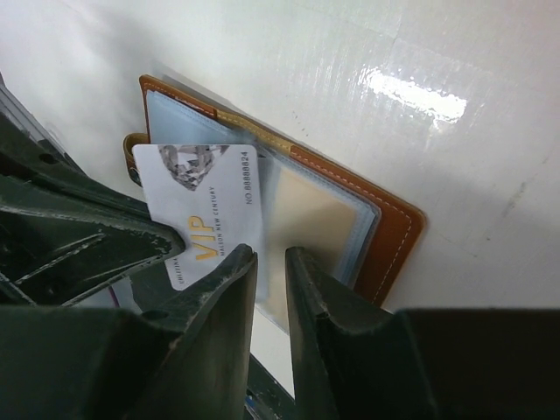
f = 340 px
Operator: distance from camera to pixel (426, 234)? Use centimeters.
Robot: Estimated at 11.2 cm.
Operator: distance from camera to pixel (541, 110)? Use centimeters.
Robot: Estimated at 8.0 cm.
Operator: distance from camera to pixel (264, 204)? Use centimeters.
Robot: Estimated at 15.5 cm.
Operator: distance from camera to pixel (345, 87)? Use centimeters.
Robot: Estimated at 11.3 cm.
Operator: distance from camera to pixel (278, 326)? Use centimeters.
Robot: Estimated at 19.6 cm.
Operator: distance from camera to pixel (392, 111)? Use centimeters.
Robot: Estimated at 10.5 cm.
